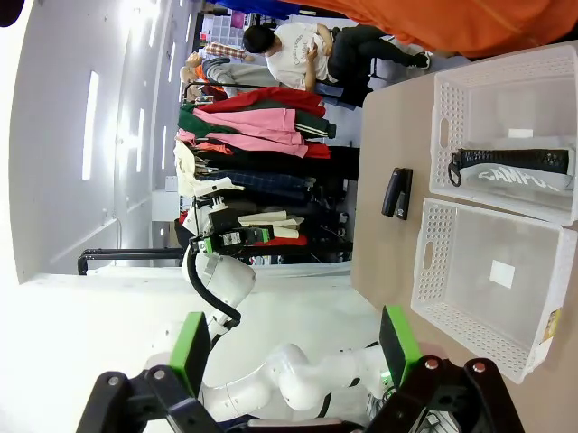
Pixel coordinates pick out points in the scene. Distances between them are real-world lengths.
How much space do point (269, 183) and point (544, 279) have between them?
1.640 metres

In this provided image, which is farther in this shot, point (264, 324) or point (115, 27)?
point (115, 27)

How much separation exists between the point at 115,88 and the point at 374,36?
10.096ft

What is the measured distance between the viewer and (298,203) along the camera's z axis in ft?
6.883

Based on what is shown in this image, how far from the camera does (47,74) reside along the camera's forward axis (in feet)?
6.058

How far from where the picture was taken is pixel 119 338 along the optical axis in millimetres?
1723

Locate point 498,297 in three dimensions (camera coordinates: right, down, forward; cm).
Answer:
(34.0, 12.4, 45.0)

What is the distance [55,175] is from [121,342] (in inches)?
59.85

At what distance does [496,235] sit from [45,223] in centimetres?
277.1

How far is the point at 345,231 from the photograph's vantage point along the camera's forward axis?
3224mm

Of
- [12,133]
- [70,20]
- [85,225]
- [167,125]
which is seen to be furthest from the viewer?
[167,125]

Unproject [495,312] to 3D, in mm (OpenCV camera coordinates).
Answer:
(338, 151, 453)

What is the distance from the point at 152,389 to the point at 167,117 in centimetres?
577.9

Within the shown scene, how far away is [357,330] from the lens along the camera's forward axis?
2.102 metres

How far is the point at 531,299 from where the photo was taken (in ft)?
1.258

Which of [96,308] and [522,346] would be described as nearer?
[522,346]

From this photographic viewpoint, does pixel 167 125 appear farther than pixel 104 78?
Yes

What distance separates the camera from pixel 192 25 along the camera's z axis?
501.7 centimetres

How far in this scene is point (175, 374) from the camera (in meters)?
0.096

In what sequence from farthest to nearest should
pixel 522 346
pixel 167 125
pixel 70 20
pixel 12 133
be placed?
pixel 167 125, pixel 70 20, pixel 12 133, pixel 522 346

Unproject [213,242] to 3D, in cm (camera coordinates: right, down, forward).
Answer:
(-13.3, 3.6, 55.7)

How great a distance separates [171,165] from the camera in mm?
5582

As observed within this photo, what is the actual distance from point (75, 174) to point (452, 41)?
311.1 centimetres
